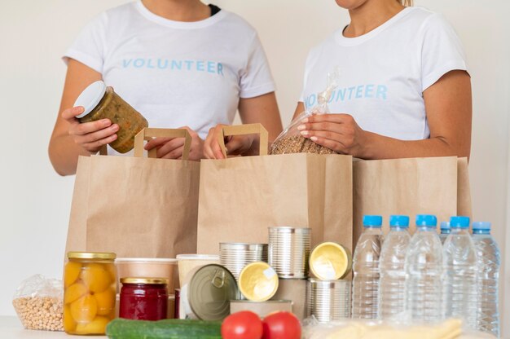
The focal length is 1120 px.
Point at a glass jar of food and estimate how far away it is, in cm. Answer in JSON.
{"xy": [89, 292], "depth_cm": 210.5}
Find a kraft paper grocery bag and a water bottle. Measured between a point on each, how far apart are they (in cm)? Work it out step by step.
Kraft paper grocery bag: at (272, 195), depth ~ 218.3 cm
Water bottle: at (487, 278), depth ~ 208.1 cm
Gap across the image ~ 42.7 cm
Depth gap = 218.3 - 208.1 = 10.2 cm
Total distance = sqrt(gap across the image**2 + depth gap**2) = sqrt(42.7**2 + 10.2**2) = 43.9 cm
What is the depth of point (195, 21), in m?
3.03
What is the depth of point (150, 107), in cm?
289.8
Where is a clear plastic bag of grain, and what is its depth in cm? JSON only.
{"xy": [295, 135], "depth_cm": 228.2}
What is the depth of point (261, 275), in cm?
201.4
